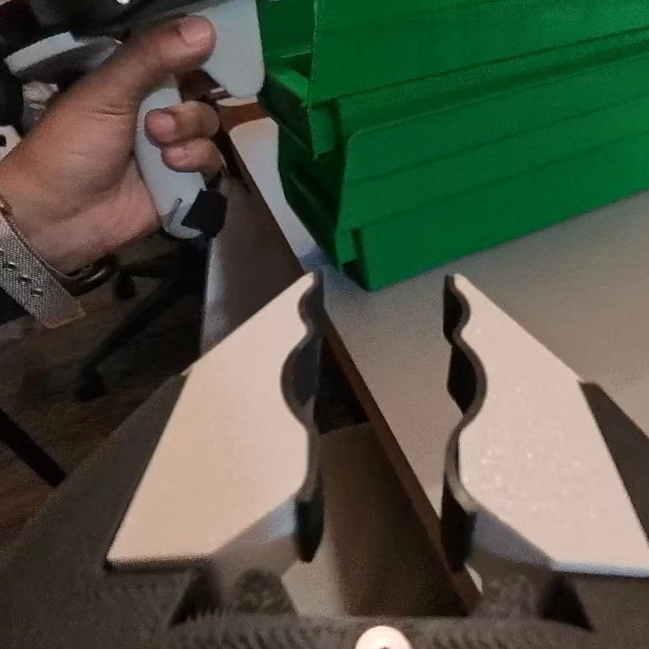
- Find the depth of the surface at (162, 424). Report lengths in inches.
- 3.4 in
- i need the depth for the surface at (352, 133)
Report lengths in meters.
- 0.219 m
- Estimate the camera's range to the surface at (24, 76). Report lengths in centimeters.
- 25.0 cm
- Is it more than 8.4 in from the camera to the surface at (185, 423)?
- no
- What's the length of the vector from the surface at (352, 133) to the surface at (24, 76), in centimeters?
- 15.8 cm
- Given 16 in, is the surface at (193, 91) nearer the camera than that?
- yes
